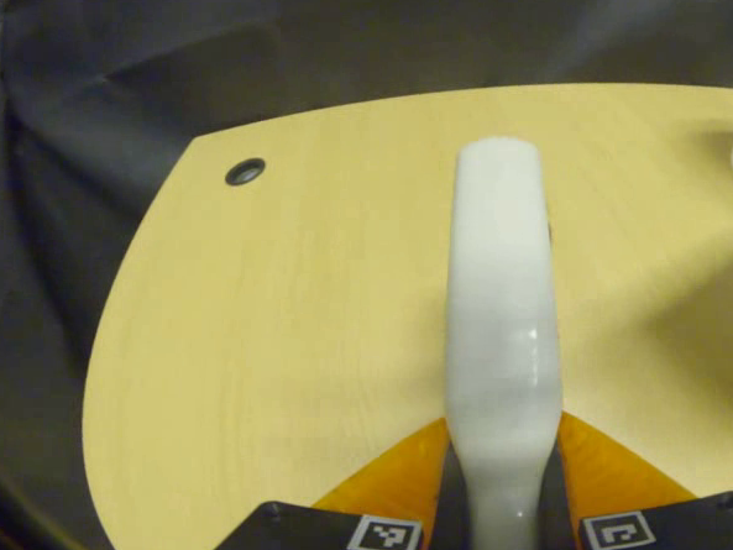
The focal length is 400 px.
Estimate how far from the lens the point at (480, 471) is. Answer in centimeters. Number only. 10.5
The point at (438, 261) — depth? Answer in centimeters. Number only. 32.2
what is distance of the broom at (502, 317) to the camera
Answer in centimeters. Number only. 11.6
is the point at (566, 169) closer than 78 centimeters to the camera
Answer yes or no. Yes.
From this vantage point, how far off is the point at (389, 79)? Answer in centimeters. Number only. 52.1
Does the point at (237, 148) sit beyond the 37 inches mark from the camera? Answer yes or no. No.
